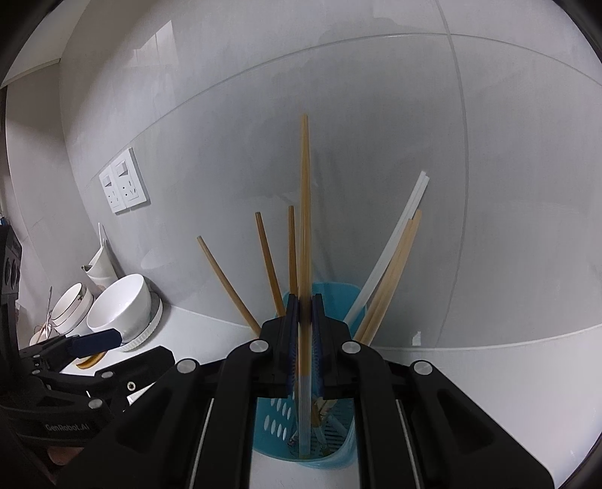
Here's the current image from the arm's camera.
Q1. depth from camera for the spot at pixel (319, 304)
(1) 6.7 cm
(2) 11.0 cm
A1. (2)

Q2. depth from camera for the spot at pixel (198, 329)
(1) 37.6 cm
(2) 19.7 cm
A2. (1)

Q3. depth from camera for the spot at pixel (428, 102)
(1) 12.3 cm
(2) 20.2 cm
(3) 7.5 cm
(4) 33.3 cm
A3. (1)

Q4. depth from camera for the spot at pixel (312, 149)
(1) 8.8 cm
(2) 17.4 cm
(3) 12.4 cm
(4) 6.3 cm
A4. (2)

Q5. depth from camera for the spot at pixel (120, 178)
(1) 16.5 cm
(2) 27.3 cm
A5. (2)

